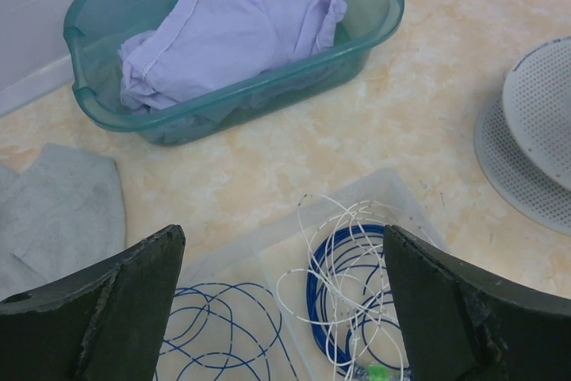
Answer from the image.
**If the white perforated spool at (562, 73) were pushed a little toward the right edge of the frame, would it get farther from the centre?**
Yes.

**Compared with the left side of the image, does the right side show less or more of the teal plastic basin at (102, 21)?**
Less.

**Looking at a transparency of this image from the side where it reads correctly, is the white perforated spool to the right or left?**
Right.

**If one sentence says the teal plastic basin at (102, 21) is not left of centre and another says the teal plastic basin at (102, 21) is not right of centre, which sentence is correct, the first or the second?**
The second.

